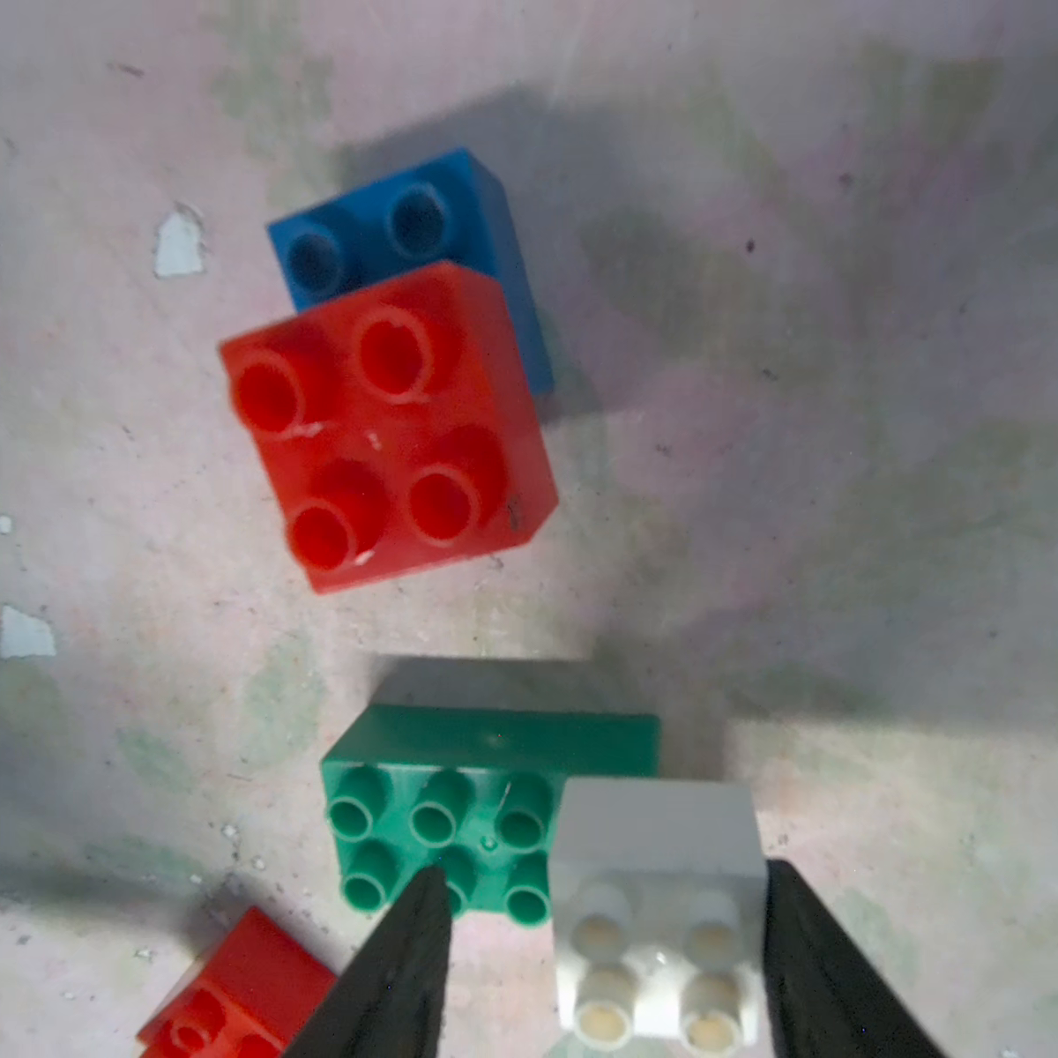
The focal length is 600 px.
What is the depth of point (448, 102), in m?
0.10
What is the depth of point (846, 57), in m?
0.09
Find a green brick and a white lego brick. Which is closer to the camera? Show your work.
Green brick: pixel (443, 784), depth ≈ 10.6 cm
White lego brick: pixel (654, 868), depth ≈ 8.3 cm
Comparison: 8.3 < 10.6
Closer to the camera: white lego brick
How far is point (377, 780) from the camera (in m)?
0.11
